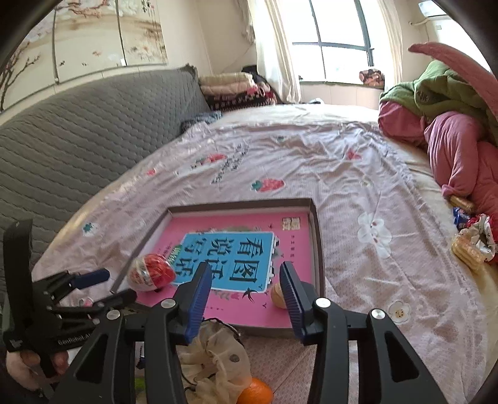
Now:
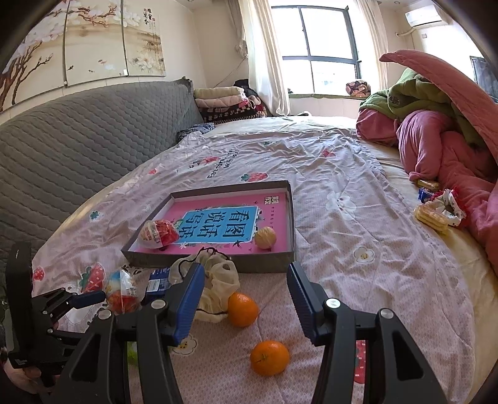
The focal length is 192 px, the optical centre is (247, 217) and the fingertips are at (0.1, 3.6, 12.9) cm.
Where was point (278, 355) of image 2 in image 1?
out of view
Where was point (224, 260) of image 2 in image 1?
[232, 340]
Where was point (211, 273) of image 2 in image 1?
[215, 358]
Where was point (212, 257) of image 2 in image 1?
[215, 334]
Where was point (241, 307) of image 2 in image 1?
[253, 402]
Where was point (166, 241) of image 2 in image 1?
[160, 283]
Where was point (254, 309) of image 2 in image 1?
[269, 398]
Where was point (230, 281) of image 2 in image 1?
[239, 381]
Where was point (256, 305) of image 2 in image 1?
[270, 388]
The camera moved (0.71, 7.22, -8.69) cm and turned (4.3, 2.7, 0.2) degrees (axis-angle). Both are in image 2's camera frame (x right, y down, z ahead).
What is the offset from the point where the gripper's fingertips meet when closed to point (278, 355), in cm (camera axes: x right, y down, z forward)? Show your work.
Same point in image 1: out of view, so can't triangulate
Depth by eye ≈ 14.4 cm
Right of the camera ≈ 3.0 cm
Down from the camera ≈ 13.1 cm
From the fingertips = (right, down, depth) - fingertips = (3.0, 13.1, 14.4) - (0.1, 3.6, 12.9) = (2.9, 9.5, 1.5) cm
If I closed now, would that point be between the fingertips? no
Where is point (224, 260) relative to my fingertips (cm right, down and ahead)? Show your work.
Same point in image 1: (232, 340)
Lens distortion: too large to triangulate
Depth by eye ≈ 23.0 cm
Right of the camera ≈ -2.8 cm
Down from the camera ≈ 5.3 cm
From the fingertips = (right, down, depth) - fingertips = (-2.8, 5.3, 23.0) - (0.1, 3.6, 12.9) = (-2.9, 1.7, 10.1) cm
If I closed now, would that point be between the fingertips? no
